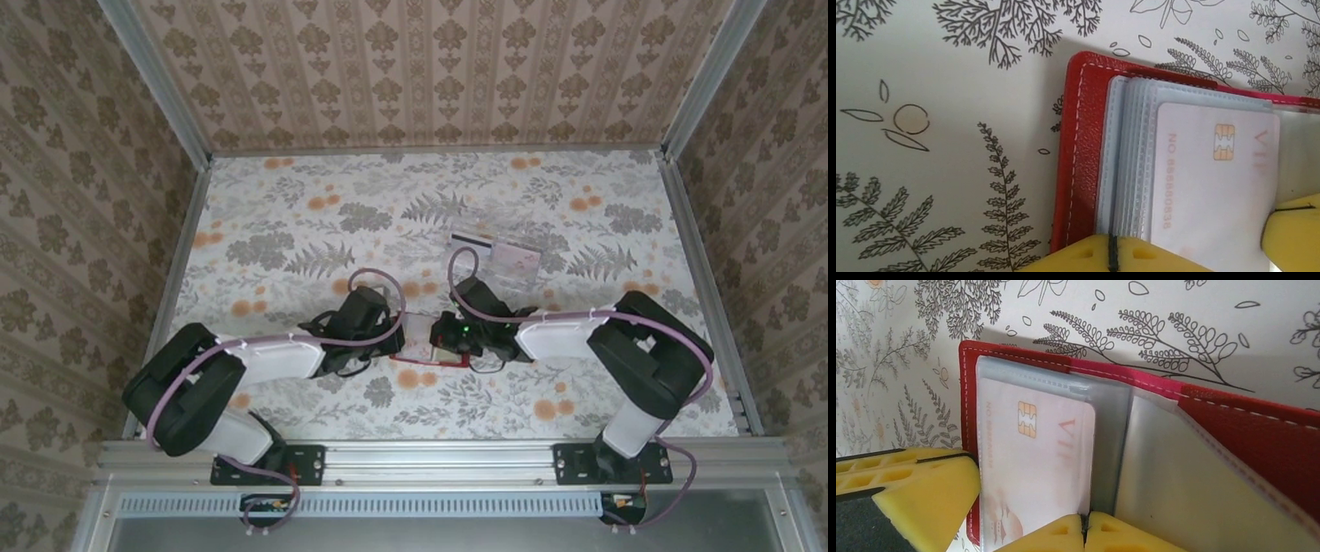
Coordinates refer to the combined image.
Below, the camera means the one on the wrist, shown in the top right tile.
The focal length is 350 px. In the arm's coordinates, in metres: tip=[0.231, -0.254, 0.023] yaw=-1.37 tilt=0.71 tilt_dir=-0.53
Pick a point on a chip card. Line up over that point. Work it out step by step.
Chip card: at (1219, 180)
Where the gripper would land: (1094, 244)
Offset right in the image ≈ 0.035 m
Offset up in the image ≈ 0.018 m
Image right, in the arm's axes = (cos(yaw), sin(yaw)) = (cos(-1.37), sin(-1.37)) = (0.199, -0.980)
Image up, in the arm's axes = (-sin(yaw), cos(yaw)) = (0.980, 0.199)
Move = offset right × image right + offset up × image up = 0.035 × (0.199, -0.980) + 0.018 × (0.980, 0.199) = (0.025, -0.031) m
Target = tip + move = (0.231, -0.254) + (0.025, -0.031) = (0.256, -0.285) m
Distance to move = √(0.025² + (-0.031)²) = 0.040 m
Lined up before moving (within 0.02 m)? 0.040 ≥ 0.02, so no
